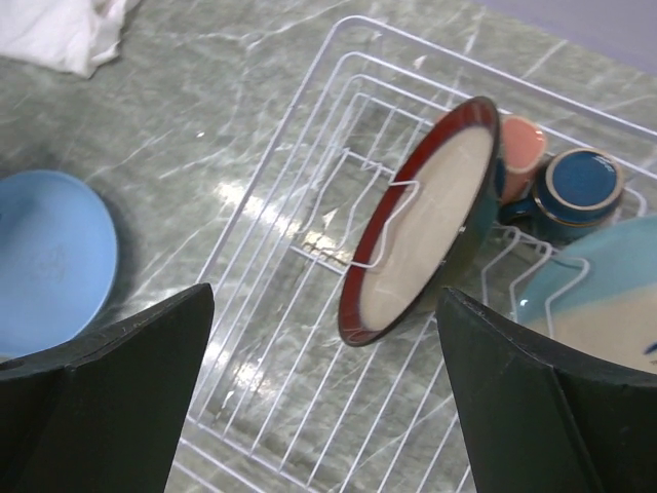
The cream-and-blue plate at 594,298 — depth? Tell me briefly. 29.6 cm or so.
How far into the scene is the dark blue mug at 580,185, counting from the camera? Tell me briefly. 29.8 cm from the camera.
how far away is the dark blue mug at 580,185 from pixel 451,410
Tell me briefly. Roughly 23.0 cm.
